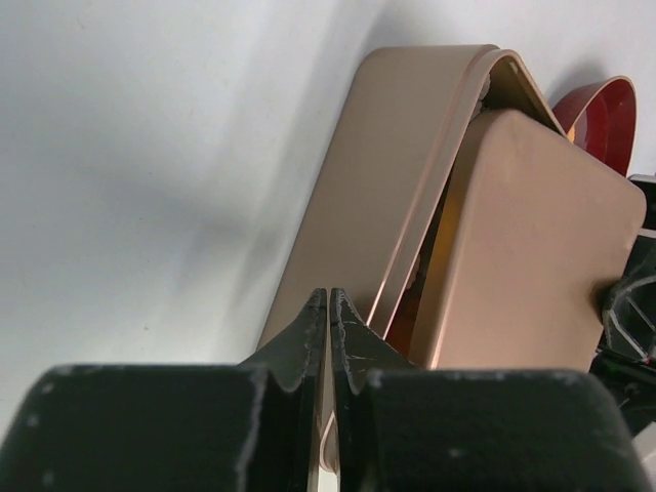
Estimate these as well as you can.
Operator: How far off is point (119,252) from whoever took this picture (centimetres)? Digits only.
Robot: 12.8
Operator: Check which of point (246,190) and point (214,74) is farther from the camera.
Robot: point (246,190)
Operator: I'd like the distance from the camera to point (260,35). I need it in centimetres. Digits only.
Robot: 13.7
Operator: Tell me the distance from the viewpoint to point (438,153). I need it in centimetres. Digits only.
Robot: 14.0
